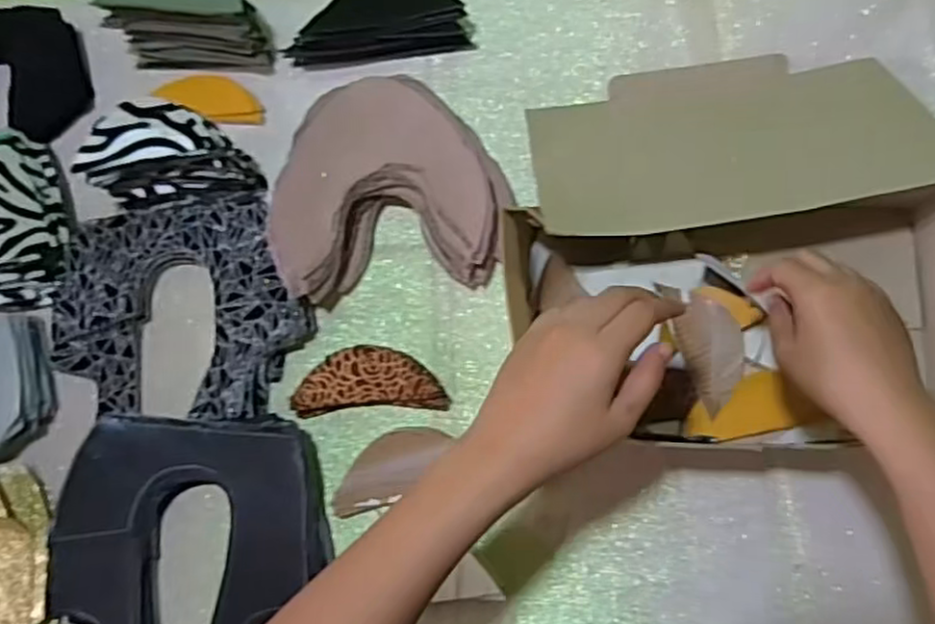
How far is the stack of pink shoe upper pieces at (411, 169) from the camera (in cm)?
59.9
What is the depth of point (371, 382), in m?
0.555
